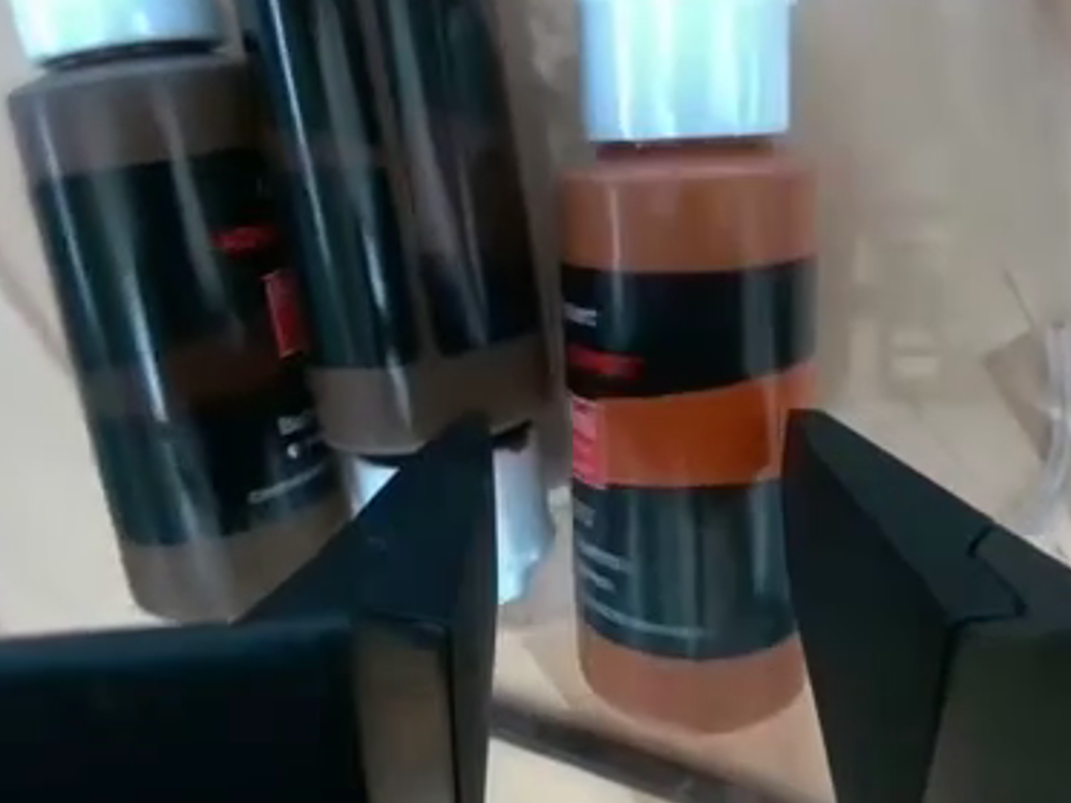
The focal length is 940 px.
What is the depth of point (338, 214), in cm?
10.6
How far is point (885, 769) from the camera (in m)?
0.072
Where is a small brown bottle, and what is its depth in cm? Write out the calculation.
Position in the image: (136, 122)
Edges: (51, 266), (272, 211)
Apparent size = √((272 - 51)² + (266 - 211)²) = 228 px
Actual size ≈ 2.7 cm
Depth = focal length · actual size / apparent size = 940 · 2.7 / 228 = 11.1 cm
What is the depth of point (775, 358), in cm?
10.4
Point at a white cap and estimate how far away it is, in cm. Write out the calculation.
Position in the image: (686, 10)
Edges: (584, 48), (788, 40)
Apparent size = √((788 - 584)² + (48 - 40)²) = 204 px
Actual size ≈ 2.3 cm
Depth = focal length · actual size / apparent size = 940 · 2.3 / 204 = 10.6 cm
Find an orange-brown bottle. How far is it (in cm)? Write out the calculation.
Position in the image: (686, 205)
Edges: (565, 341), (810, 341)
Apparent size = 810 - 565 = 245 px
Actual size ≈ 2.8 cm
Depth = focal length · actual size / apparent size = 940 · 2.8 / 245 = 10.7 cm
